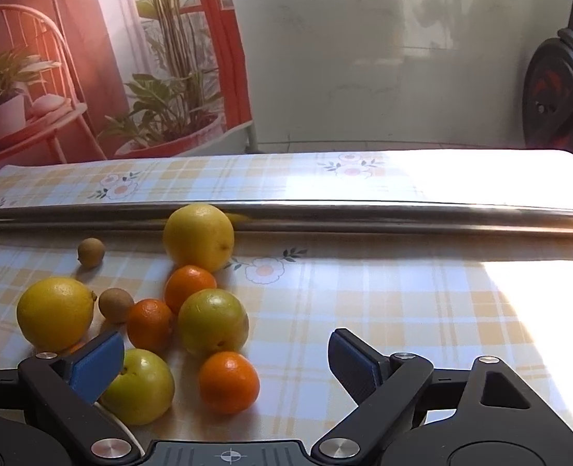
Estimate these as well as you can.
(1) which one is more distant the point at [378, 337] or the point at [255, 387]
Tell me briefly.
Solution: The point at [378, 337], I'd say.
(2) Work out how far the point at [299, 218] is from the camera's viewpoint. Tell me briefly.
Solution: The depth is 330 mm.
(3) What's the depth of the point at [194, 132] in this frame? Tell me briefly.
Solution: 1100 mm from the camera.
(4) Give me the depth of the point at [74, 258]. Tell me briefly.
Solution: The camera is 342 mm from the point at [74, 258].
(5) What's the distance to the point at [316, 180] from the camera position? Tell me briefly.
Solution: Somewhere near 408 mm.
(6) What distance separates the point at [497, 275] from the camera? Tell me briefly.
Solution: It's 282 mm away.
